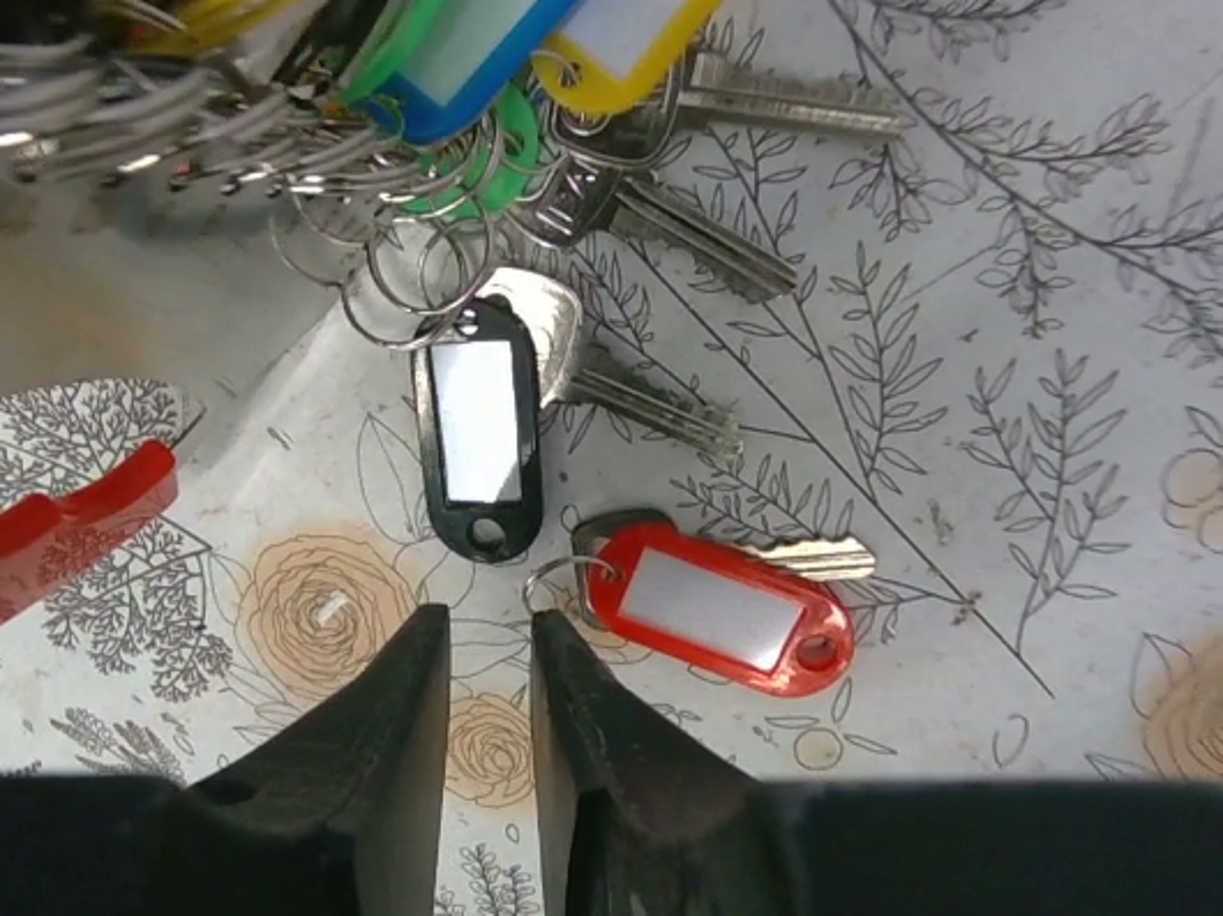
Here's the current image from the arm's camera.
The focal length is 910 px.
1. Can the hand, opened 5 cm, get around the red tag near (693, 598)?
Yes
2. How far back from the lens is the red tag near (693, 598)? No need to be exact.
The picture puts the red tag near (693, 598) at a depth of 16 cm.
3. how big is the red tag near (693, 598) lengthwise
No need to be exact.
Physically, the red tag near (693, 598) is about 5 cm in length.
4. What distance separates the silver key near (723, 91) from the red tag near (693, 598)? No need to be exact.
The distance from the silver key near (723, 91) to the red tag near (693, 598) is 8 cm.
